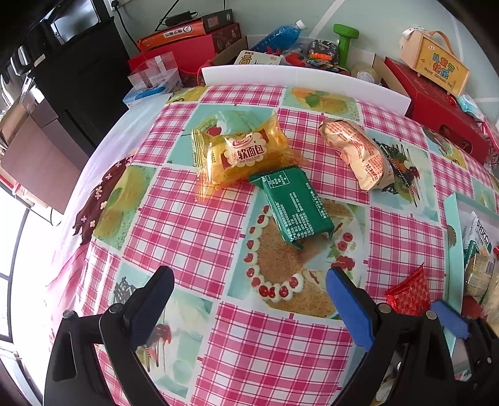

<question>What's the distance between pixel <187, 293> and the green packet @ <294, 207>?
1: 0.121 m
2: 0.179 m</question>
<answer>1</answer>
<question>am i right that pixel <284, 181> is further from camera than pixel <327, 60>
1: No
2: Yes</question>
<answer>1</answer>
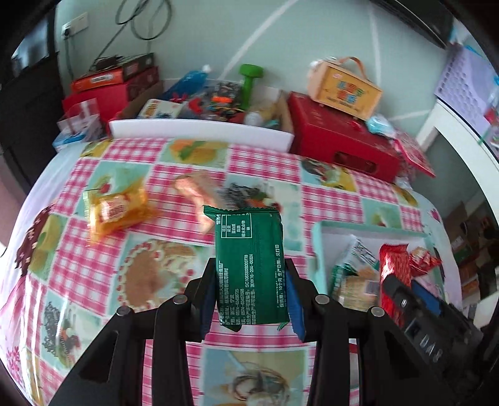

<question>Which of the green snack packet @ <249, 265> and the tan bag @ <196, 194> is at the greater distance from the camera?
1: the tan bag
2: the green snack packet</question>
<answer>1</answer>
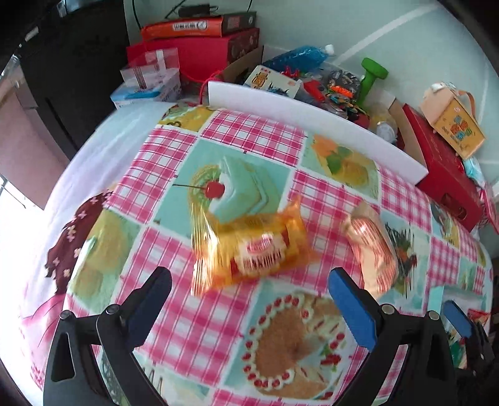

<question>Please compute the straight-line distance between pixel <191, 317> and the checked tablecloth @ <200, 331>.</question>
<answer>0.015 m</answer>
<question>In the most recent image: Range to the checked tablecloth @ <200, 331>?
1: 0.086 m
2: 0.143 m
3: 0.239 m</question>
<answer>2</answer>
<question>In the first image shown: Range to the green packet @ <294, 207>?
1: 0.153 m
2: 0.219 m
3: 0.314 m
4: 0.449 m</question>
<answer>1</answer>
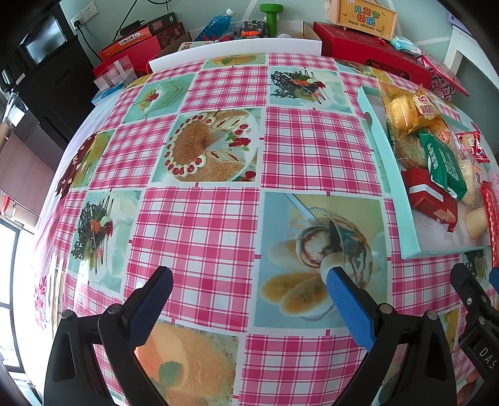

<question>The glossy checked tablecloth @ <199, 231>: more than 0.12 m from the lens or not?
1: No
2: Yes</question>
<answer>2</answer>
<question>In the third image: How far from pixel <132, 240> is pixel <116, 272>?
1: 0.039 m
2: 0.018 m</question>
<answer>1</answer>
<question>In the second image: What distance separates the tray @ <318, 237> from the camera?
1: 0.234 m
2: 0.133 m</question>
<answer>1</answer>
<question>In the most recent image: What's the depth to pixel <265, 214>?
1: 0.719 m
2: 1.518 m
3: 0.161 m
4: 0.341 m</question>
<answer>3</answer>
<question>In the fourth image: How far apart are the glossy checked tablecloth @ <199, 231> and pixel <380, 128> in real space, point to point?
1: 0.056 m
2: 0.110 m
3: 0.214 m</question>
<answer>3</answer>
